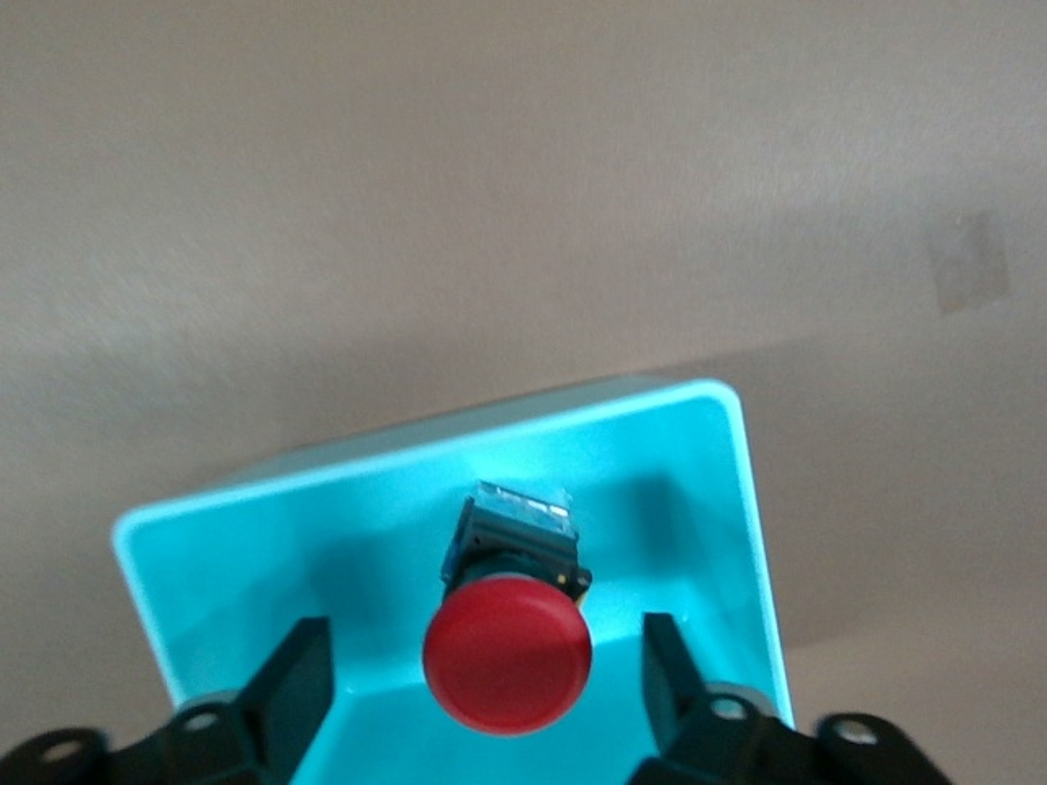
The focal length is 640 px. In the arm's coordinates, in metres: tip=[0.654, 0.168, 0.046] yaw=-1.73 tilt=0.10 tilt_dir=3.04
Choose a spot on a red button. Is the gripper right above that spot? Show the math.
Red button: pixel (506, 654)
Where the gripper would land: (488, 639)
Gap right in the picture ~ 0.005 m
Gap up in the picture ~ 0.010 m (as if seen from straight overhead; perspective puts the point's pixel below the landing spot)
Picture right, in the arm's axes = (cos(yaw), sin(yaw)) = (cos(-1.73), sin(-1.73)) = (-0.159, -0.987)
Picture up, in the arm's axes = (-sin(yaw), cos(yaw)) = (0.987, -0.159)
Move = gap right * picture right + gap up * picture up = 0.005 * (-0.159, -0.987) + 0.010 * (0.987, -0.159) = (0.009, -0.007) m
Target = tip + move = (0.654, 0.168) + (0.009, -0.007) = (0.663, 0.161) m
Length of the move = sqrt(0.009**2 + (-0.007)**2) = 0.011 m
Lined up (within 0.02 m)? 0.011 < 0.02, so yes
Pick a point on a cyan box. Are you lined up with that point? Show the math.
Cyan box: pixel (687, 489)
Where the gripper would land: (488, 639)
Gap right in the picture ~ 0.059 m
Gap up in the picture ~ 0.028 m
Picture right, in the arm's axes = (cos(yaw), sin(yaw)) = (cos(-1.73), sin(-1.73)) = (-0.159, -0.987)
Picture up, in the arm's axes = (-sin(yaw), cos(yaw)) = (0.987, -0.159)
Move = gap right * picture right + gap up * picture up = 0.059 * (-0.159, -0.987) + 0.028 * (0.987, -0.159) = (0.018, -0.063) m
Target = tip + move = (0.654, 0.168) + (0.018, -0.063) = (0.672, 0.105) m
Length of the move = sqrt(0.018**2 + (-0.063)**2) = 0.066 m
Lined up (within 0.02 m)? 0.066 >= 0.02, so no
